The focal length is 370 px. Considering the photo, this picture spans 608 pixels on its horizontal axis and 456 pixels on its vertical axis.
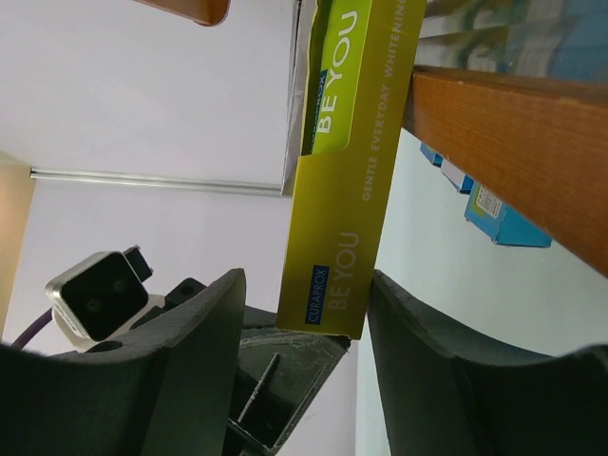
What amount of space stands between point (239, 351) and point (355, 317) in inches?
2.71

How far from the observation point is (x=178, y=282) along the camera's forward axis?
3.322 ft

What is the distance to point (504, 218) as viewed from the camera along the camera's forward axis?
8.92 inches

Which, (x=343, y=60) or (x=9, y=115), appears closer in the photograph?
(x=343, y=60)

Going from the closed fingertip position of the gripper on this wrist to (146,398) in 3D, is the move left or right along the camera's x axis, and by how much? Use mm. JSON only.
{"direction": "left", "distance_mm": 24}

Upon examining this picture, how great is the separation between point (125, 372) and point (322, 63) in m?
0.108

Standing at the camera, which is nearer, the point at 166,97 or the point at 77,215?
the point at 166,97

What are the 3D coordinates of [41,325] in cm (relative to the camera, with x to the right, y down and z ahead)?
(-17.8, 6.3, 24.5)

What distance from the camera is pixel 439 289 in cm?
46.8

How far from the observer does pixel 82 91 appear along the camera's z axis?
62.0 cm

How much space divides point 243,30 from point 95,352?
48.1cm

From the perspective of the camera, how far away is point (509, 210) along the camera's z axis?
8.86 inches

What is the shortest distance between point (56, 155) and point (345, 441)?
102.6 centimetres

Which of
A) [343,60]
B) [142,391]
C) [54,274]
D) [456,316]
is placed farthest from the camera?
[54,274]

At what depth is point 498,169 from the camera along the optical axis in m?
0.066

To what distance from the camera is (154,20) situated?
0.453 m

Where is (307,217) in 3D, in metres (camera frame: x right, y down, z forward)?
(0.000, -0.005, 0.121)

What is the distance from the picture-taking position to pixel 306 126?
5.12 inches

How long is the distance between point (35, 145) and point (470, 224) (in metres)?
0.956

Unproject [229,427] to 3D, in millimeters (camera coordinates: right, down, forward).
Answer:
(-40, 101, 189)

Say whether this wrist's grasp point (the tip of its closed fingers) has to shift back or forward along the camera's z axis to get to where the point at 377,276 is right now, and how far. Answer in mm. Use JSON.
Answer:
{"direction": "back", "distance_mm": 24}

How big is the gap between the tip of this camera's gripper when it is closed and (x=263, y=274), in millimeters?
896

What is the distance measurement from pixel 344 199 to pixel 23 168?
1.183m

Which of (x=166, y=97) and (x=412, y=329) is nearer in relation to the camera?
(x=412, y=329)

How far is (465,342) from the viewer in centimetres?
7.3

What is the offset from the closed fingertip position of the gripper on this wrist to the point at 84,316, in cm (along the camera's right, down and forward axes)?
(-12.6, 3.2, 5.9)

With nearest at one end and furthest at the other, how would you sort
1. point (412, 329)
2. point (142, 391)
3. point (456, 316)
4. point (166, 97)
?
point (142, 391) < point (412, 329) < point (456, 316) < point (166, 97)
